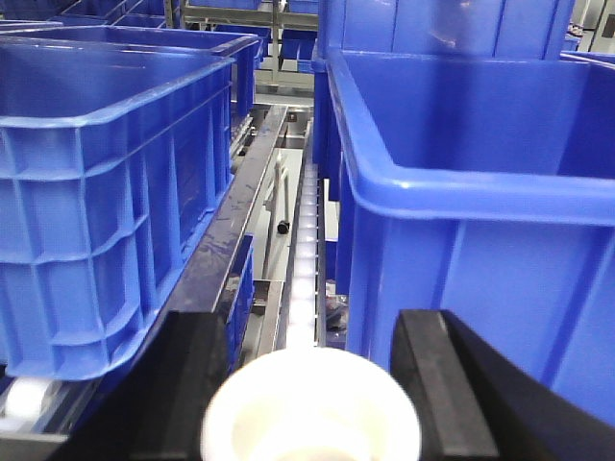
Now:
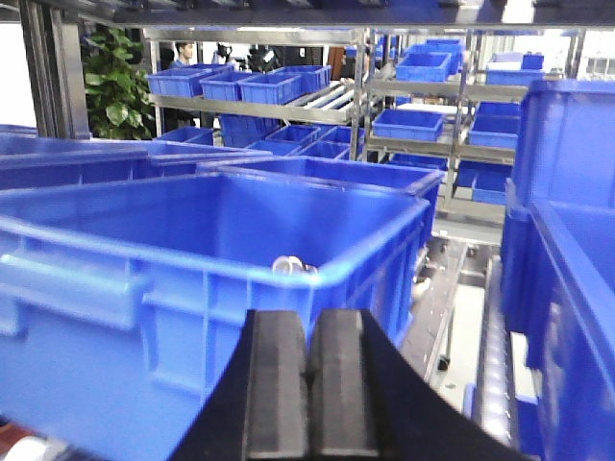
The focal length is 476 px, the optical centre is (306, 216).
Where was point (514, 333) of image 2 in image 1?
[325, 179]
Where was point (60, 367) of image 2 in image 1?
out of view
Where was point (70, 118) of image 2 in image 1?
out of view
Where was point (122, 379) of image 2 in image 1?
out of view
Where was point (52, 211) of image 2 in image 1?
out of view
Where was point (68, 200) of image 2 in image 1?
out of view
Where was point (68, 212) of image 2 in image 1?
out of view
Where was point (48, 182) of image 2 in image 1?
out of view
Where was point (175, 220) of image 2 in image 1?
out of view
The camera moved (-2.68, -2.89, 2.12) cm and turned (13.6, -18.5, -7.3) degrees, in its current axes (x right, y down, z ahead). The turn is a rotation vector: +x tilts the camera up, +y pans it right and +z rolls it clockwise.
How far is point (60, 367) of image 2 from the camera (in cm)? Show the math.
Match in image 1: out of view, so can't triangulate
Depth by eye ≈ 31.9 cm
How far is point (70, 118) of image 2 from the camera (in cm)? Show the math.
Match in image 1: out of view, so can't triangulate
Depth by eye ≈ 119.3 cm
